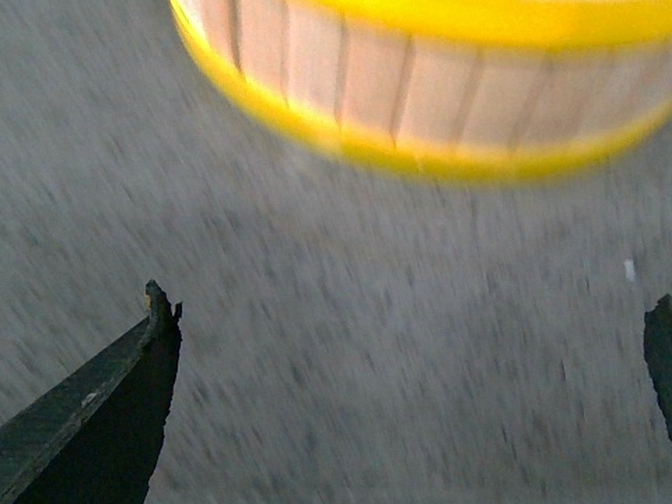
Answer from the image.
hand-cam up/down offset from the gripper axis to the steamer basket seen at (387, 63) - 2.9 centimeters up
